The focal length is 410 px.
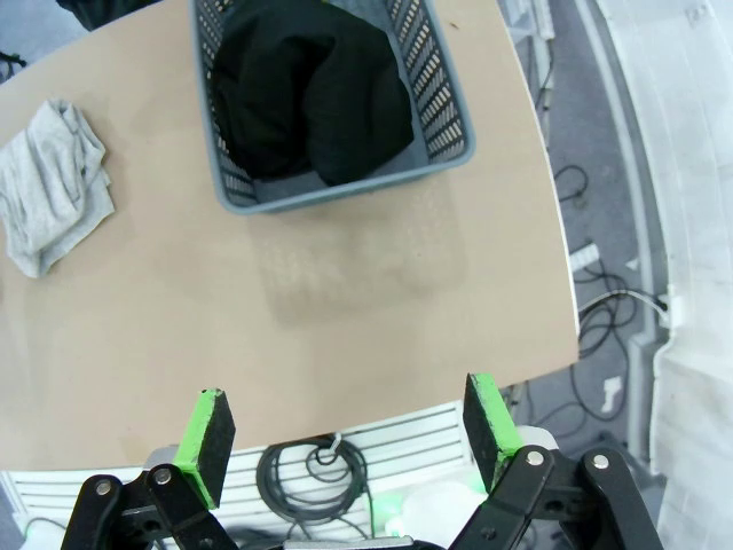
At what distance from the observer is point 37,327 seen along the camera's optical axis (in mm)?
440

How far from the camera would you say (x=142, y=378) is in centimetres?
45.7

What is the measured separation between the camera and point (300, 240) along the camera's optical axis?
1.497 feet

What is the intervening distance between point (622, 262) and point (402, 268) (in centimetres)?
133.9

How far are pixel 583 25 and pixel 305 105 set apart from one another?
166.0 centimetres

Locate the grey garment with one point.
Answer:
[52,183]

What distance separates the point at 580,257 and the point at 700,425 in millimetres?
826

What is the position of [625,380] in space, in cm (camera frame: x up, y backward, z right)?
(-38.9, -145.7, 106.8)

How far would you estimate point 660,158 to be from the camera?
49.39 inches

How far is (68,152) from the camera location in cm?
38.2

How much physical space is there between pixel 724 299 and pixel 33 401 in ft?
6.00

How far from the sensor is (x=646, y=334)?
1441 mm

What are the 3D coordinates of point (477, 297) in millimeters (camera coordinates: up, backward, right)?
(-13, -476, 129)

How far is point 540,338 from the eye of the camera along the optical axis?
1.597 ft

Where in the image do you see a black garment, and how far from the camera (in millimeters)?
(315,97), 298 millimeters

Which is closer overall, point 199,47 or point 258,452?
point 199,47

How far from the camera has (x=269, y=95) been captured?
0.31m

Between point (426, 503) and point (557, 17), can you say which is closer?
point (426, 503)

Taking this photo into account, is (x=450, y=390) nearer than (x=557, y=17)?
Yes
